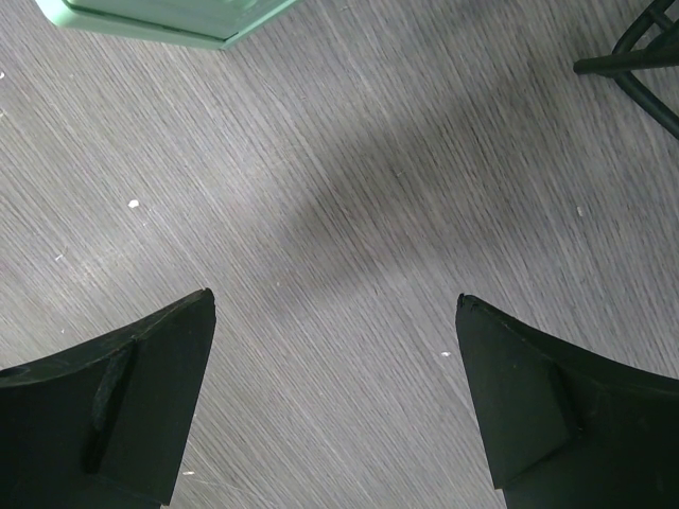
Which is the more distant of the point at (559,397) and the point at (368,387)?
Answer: the point at (368,387)
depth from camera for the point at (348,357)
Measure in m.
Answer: 0.221 meters
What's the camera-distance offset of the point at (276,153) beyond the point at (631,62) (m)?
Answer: 0.070 meters
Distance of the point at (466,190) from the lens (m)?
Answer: 0.178 meters
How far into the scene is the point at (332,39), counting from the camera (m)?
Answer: 0.164 meters
